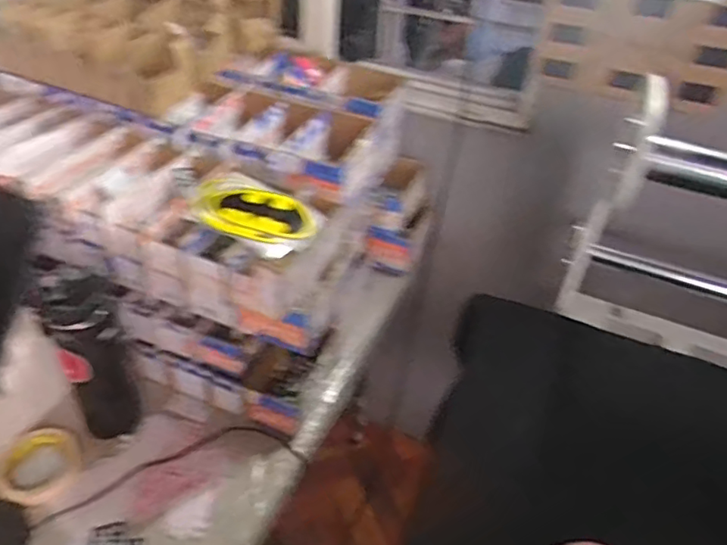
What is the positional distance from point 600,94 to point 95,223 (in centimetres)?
77.1

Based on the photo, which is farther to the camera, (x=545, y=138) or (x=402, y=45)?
(x=402, y=45)

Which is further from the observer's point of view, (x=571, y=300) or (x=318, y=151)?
(x=571, y=300)

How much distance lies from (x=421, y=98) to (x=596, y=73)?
0.985 ft

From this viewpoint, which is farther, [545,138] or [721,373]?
[545,138]

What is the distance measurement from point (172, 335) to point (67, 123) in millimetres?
357

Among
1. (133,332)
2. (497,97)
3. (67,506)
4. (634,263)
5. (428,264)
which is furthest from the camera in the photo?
(428,264)

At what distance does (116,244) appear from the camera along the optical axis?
69.6cm

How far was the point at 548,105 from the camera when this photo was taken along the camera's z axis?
3.243ft

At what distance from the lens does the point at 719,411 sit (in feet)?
2.608

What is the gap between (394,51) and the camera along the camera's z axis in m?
1.204

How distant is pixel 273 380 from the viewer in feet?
2.816

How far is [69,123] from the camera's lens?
2.739 feet

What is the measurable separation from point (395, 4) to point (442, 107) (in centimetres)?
27.4

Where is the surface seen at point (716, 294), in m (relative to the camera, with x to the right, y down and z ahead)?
(0.531, 0.032, 0.878)

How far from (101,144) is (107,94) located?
3.86 inches

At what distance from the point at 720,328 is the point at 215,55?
965 mm

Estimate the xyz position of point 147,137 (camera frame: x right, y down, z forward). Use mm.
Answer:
(-320, -200, 830)

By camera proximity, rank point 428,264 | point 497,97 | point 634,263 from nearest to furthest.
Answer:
point 634,263 → point 497,97 → point 428,264

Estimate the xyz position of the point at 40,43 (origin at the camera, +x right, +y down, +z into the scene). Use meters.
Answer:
(-0.489, -0.347, 0.839)

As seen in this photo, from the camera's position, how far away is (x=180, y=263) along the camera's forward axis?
2.164 feet

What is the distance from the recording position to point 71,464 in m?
0.767

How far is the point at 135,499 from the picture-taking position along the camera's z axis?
745 millimetres
